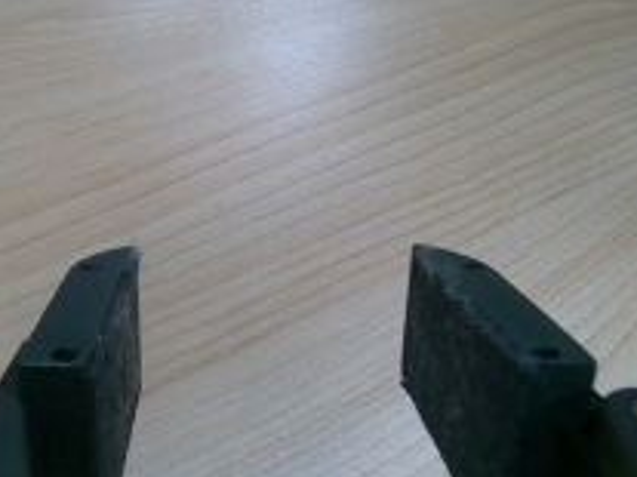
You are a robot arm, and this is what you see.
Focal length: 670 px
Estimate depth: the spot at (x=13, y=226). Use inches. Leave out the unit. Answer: 7.6
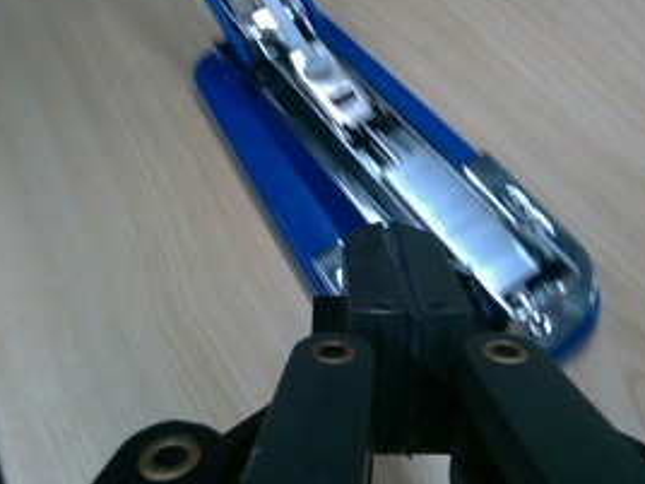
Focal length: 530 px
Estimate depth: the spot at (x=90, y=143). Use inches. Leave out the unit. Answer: 6.7
